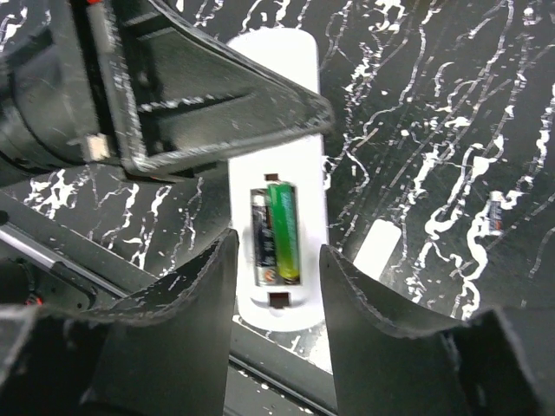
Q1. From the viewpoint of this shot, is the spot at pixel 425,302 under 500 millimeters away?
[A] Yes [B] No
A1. A

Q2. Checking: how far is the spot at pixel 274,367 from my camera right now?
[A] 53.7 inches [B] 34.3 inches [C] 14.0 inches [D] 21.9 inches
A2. C

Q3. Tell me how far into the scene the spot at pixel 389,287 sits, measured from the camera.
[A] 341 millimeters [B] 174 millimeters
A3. A

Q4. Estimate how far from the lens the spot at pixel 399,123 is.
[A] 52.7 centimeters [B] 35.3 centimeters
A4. B

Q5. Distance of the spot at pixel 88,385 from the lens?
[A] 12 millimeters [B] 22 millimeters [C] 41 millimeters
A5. C

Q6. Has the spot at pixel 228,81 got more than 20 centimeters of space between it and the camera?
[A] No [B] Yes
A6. A

